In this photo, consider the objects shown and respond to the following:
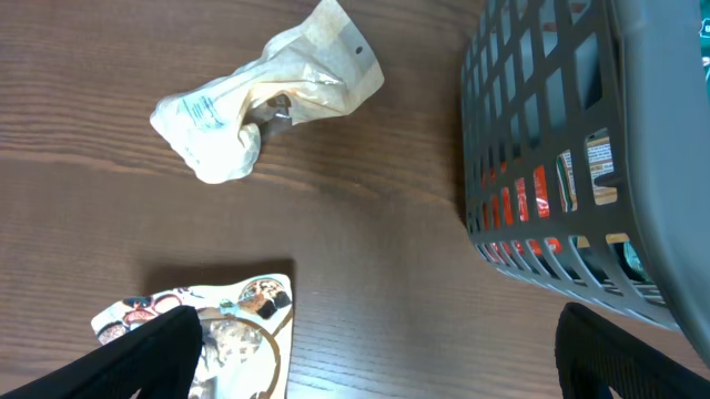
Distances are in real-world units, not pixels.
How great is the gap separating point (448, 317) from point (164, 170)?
311 millimetres

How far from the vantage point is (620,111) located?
0.286 ft

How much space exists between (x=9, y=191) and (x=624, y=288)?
0.49 metres

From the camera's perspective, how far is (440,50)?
390mm

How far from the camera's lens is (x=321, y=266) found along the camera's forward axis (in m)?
0.34

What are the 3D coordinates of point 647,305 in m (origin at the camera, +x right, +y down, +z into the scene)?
(0.097, 0.035, 0.119)

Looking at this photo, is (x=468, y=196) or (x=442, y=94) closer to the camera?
(x=468, y=196)

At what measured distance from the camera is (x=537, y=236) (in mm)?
174

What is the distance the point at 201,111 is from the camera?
12.22 inches

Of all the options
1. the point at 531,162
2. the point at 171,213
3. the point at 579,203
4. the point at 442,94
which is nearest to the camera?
the point at 579,203

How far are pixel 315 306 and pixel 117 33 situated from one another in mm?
355

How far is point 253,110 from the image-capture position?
0.37 meters

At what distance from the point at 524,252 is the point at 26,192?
0.44 m

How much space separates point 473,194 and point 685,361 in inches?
10.66

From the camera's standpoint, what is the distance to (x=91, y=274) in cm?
33.4

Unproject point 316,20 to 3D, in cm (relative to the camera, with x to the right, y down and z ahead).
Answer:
(-4.3, -18.9, 37.6)

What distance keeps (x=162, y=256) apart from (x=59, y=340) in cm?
11.4

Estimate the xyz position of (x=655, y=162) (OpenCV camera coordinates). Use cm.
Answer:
(6.5, -0.8, 7.8)

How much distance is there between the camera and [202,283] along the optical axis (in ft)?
1.10

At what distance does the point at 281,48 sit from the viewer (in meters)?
0.37

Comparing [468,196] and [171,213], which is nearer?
[468,196]

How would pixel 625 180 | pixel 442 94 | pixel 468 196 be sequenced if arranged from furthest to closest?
pixel 442 94 > pixel 468 196 > pixel 625 180

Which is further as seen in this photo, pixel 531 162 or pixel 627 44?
pixel 531 162
